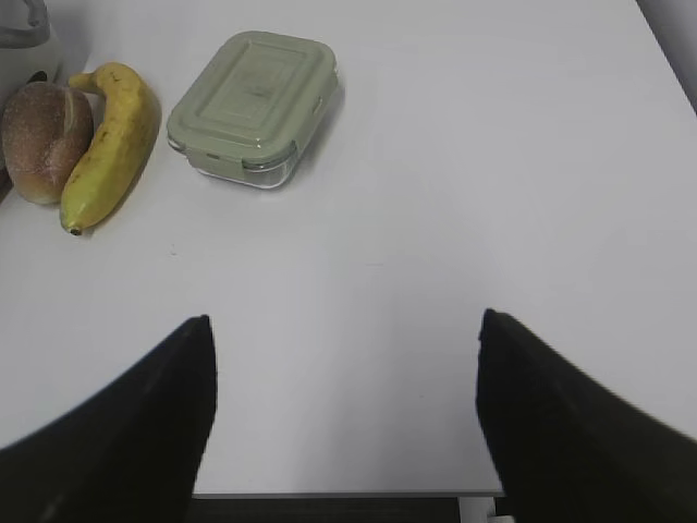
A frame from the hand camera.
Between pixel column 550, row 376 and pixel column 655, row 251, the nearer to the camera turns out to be pixel column 550, row 376.
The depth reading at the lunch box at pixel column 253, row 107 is 40 centimeters.
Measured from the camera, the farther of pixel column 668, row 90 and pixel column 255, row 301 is pixel column 668, row 90.
